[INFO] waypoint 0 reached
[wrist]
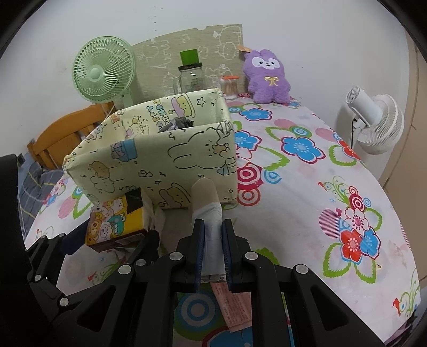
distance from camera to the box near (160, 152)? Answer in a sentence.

In camera coordinates, the box near (160, 152) has a depth of 13.2 cm.

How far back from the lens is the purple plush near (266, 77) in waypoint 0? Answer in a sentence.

The camera sees the purple plush near (266, 77) in waypoint 0 at a depth of 39.5 cm.

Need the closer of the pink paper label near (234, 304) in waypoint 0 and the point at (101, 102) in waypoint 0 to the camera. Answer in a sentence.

Between the pink paper label near (234, 304) in waypoint 0 and the point at (101, 102) in waypoint 0, the one more in the foreground is the pink paper label near (234, 304) in waypoint 0.

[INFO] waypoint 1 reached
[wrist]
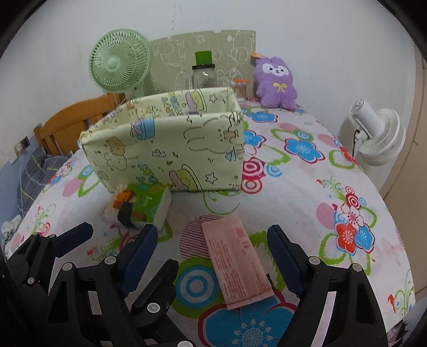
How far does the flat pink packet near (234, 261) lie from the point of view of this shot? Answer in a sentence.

From the viewpoint of this photo, the flat pink packet near (234, 261) is 12.7 cm away.

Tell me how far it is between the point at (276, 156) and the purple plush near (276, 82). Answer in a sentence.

Measured in 3D, the distance from the point at (276, 156) to the purple plush near (276, 82) is 32.8 cm.

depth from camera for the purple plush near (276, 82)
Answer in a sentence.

From where the picture was taken, the purple plush near (276, 82) is about 41.5 cm away.

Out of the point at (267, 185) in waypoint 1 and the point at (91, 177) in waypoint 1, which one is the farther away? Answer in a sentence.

Measured from the camera, the farther of the point at (267, 185) in waypoint 1 and the point at (91, 177) in waypoint 1 is the point at (91, 177) in waypoint 1.

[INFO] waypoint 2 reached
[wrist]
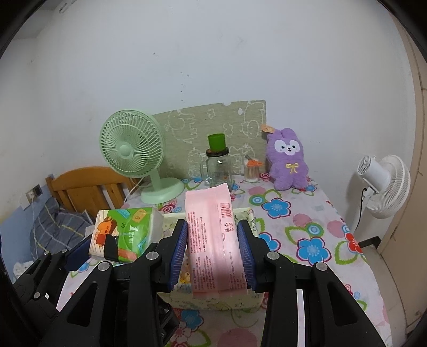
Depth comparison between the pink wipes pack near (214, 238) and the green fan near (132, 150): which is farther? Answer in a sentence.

In this photo, of the pink wipes pack near (214, 238) and the green fan near (132, 150), the more distant one is the green fan.

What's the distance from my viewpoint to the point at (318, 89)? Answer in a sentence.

Along the camera's viewing axis, the point at (318, 89) is 45.7 cm out.

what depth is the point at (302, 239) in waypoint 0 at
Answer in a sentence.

The distance from the camera to the point at (302, 239) in waypoint 0 is 14.1 cm.

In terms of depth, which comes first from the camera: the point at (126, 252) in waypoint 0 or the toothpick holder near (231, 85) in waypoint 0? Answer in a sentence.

For the point at (126, 252) in waypoint 0 versus the toothpick holder near (231, 85) in waypoint 0, closer to the camera is the point at (126, 252) in waypoint 0.

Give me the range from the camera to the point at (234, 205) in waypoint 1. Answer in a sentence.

The z-distance from the camera to the point at (234, 205) in waypoint 1 is 18.6 cm.

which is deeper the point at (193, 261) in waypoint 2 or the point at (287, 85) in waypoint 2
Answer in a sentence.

Given the point at (193, 261) in waypoint 2 and the point at (287, 85) in waypoint 2, the farther one from the lens is the point at (287, 85) in waypoint 2.

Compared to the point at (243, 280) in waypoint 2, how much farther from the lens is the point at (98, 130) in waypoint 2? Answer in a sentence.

The point at (98, 130) in waypoint 2 is more remote from the camera than the point at (243, 280) in waypoint 2 by 53.1 cm.

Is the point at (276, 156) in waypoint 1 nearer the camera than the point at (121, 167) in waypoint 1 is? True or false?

false

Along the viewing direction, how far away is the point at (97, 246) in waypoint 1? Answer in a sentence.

The depth at the point at (97, 246) in waypoint 1 is 15.0 cm.

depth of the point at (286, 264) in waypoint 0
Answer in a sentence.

The point at (286, 264) in waypoint 0 sits 12.7 cm from the camera.

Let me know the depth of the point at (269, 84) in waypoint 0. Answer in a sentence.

The estimated depth of the point at (269, 84) in waypoint 0 from the camera is 39.8 cm.

